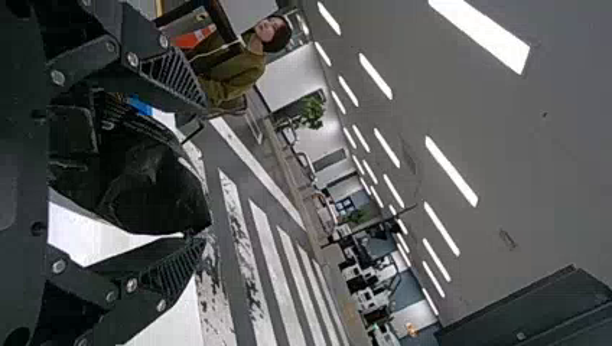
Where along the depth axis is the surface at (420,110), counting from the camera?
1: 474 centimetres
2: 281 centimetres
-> 1: 474 centimetres
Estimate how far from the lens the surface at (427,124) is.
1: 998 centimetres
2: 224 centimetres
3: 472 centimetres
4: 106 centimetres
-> 3: 472 centimetres
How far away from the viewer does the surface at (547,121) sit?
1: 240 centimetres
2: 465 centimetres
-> 1: 240 centimetres
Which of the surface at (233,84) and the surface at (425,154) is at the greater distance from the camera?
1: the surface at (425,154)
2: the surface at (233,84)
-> 1: the surface at (425,154)
